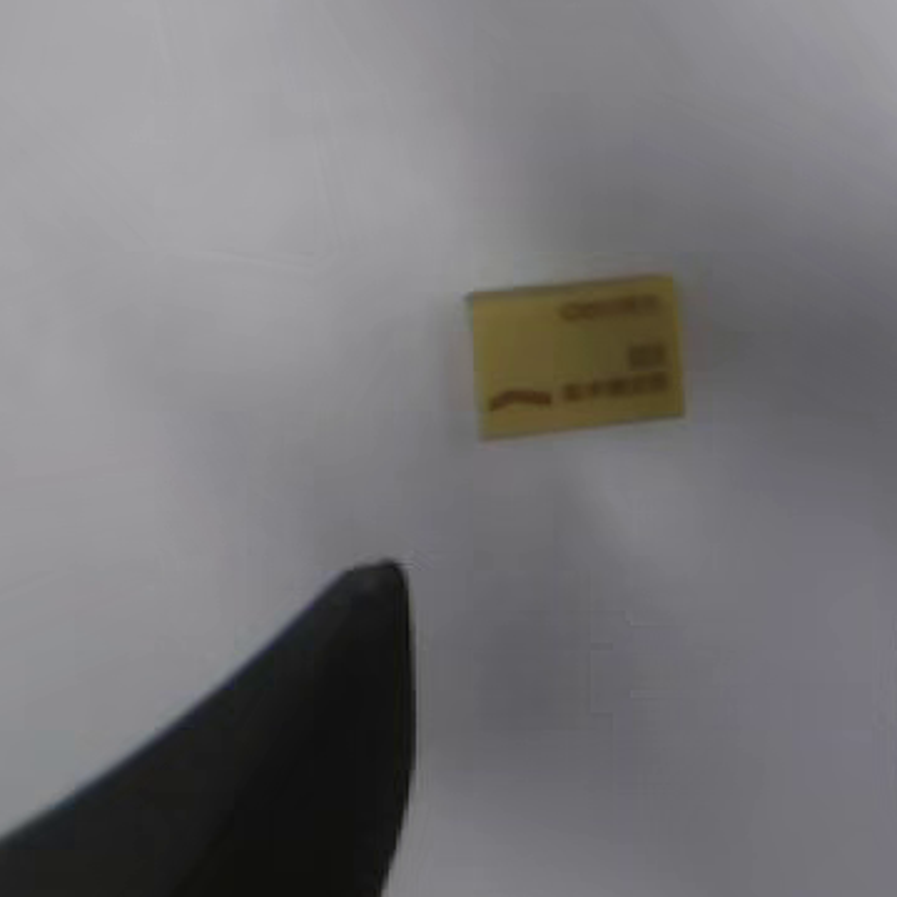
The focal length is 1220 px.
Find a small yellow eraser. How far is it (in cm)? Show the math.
Pixel: (569, 357)
Edge pixels: (473, 366), (679, 347)
Apparent size = √((679 - 473)² + (366 - 347)²) = 207 px
Real size ≈ 3.1 cm
Depth = focal length · real size / apparent size = 1220 · 3.1 / 207 = 18.3 cm
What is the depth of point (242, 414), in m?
0.19
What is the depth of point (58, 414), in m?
0.18
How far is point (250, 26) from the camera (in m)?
0.18
